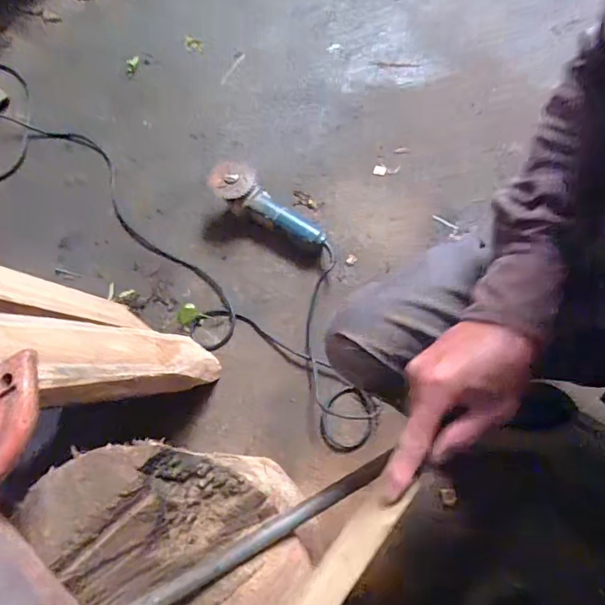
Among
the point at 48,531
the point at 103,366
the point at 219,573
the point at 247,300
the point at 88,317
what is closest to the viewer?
the point at 48,531

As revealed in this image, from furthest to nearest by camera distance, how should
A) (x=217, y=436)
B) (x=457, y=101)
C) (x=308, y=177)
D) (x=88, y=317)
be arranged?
(x=457, y=101) > (x=308, y=177) > (x=217, y=436) > (x=88, y=317)

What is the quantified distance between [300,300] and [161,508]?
21.13 inches

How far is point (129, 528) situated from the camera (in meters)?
0.456

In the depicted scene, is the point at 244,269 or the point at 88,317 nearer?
the point at 88,317

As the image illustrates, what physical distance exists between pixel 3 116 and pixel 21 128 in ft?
0.149

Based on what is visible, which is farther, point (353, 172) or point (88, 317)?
point (353, 172)

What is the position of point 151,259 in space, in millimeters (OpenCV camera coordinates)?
(-335, -94, 1016)

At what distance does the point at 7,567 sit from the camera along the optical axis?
35.1 centimetres

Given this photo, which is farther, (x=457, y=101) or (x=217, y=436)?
(x=457, y=101)

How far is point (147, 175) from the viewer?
3.695 ft

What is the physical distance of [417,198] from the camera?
1050 mm

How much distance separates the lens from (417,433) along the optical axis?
0.332m

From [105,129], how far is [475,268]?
118.3 cm

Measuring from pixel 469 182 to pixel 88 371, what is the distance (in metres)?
0.896

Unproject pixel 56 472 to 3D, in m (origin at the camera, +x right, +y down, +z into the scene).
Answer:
(-0.251, 0.174, 0.458)

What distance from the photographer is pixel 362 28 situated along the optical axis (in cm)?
126.5

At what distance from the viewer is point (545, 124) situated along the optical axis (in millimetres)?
395

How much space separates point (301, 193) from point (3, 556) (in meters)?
0.860

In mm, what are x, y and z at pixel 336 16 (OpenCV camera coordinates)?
(91, -774, 1264)

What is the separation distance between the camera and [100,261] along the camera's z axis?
1032mm

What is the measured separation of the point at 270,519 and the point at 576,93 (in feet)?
1.679

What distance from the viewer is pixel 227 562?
1.646 ft
